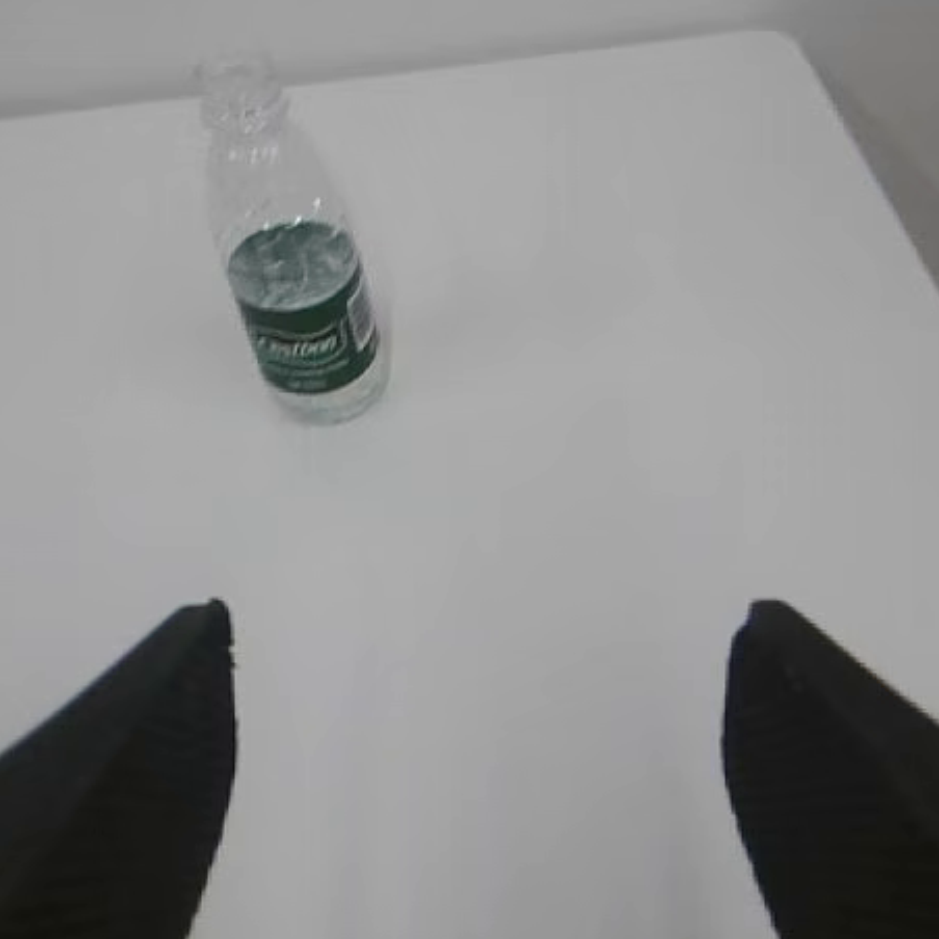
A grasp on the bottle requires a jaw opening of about 5.4 centimeters.
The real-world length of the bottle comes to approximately 16.7 centimeters.
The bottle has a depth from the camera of 41.4 centimeters.
